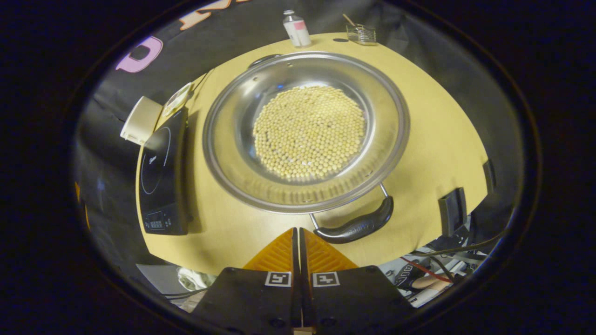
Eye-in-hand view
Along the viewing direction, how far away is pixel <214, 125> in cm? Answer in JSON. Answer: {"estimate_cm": 19.3}
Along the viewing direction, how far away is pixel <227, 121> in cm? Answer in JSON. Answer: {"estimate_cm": 21.4}
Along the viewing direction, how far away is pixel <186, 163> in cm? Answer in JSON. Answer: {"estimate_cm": 29.0}
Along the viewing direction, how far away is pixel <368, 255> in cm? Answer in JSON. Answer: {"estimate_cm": 16.8}
